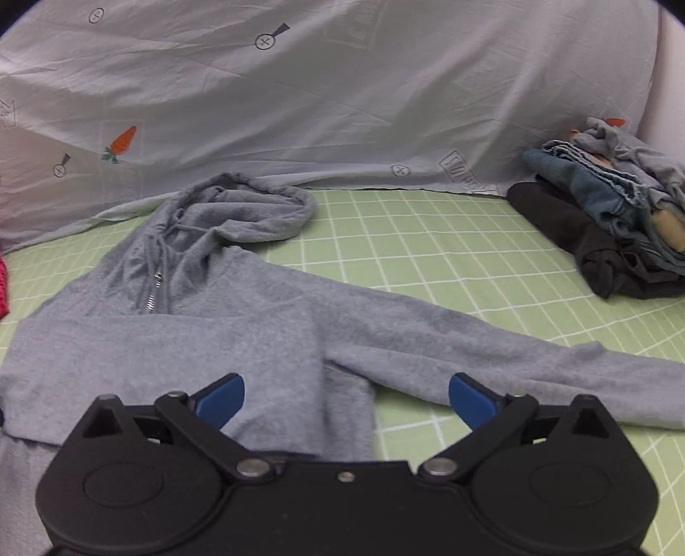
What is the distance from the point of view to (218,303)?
0.865ft

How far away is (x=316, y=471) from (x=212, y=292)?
25.1cm

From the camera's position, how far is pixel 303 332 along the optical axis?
213mm

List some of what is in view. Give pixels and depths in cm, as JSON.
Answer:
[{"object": "outstretched sleeve", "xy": [492, 347], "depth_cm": 23.0}, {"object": "grey hoodie", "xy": [223, 325], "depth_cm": 23.4}]

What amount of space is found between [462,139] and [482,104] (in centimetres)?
6.8

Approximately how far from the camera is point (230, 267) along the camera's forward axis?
289 mm

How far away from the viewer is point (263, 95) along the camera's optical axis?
1.247ft

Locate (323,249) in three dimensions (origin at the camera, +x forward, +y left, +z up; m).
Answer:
(0.346, 0.029, 0.052)

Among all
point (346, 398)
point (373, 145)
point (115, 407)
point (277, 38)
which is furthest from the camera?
point (373, 145)

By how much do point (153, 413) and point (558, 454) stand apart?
0.105m

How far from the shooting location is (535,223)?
1.313 ft

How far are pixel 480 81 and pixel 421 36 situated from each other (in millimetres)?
110

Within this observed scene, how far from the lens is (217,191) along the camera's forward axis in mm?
399

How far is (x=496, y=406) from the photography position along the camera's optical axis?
0.287 feet

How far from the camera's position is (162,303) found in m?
0.252

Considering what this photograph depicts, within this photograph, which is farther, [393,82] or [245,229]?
[393,82]

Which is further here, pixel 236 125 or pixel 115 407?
pixel 236 125

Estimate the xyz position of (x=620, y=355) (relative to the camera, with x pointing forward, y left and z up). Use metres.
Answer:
(0.229, -0.271, -0.059)
